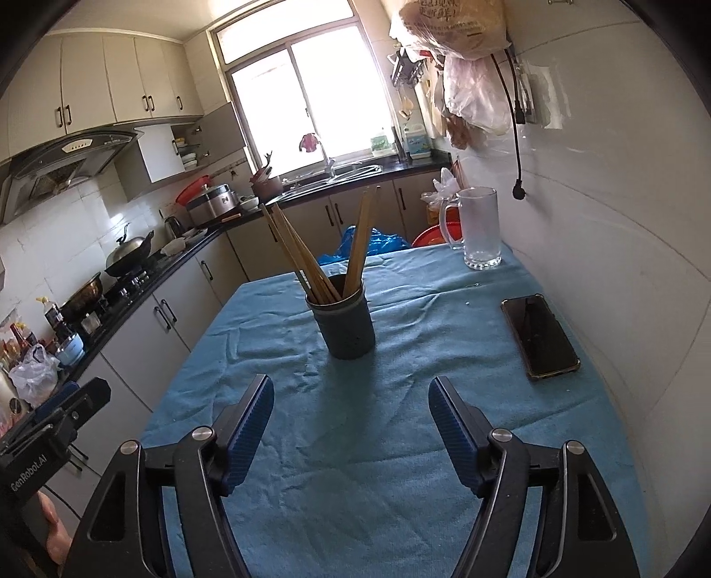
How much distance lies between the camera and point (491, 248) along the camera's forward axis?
473mm

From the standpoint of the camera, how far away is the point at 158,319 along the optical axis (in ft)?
3.333

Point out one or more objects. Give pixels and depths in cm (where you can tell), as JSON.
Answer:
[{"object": "black phone", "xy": [540, 336], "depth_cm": 30.8}, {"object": "glass mug", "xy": [478, 227]}]

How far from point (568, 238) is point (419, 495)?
55.6 centimetres

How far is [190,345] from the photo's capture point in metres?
1.199

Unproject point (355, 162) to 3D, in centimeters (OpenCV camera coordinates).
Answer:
(3.4, -105.1, 177.8)

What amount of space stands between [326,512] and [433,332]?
0.286 meters

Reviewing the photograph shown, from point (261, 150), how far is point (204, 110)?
65.5cm

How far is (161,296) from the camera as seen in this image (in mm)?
1049

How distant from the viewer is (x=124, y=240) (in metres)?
1.065

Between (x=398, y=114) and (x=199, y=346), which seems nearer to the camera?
(x=199, y=346)

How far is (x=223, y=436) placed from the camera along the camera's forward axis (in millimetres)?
74

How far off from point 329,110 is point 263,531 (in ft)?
7.318

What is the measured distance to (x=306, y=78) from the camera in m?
1.500

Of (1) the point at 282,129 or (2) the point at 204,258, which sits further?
(1) the point at 282,129

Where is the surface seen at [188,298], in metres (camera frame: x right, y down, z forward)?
(-0.835, -0.046, 1.228)

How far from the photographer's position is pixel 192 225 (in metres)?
1.755

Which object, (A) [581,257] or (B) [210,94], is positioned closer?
(A) [581,257]
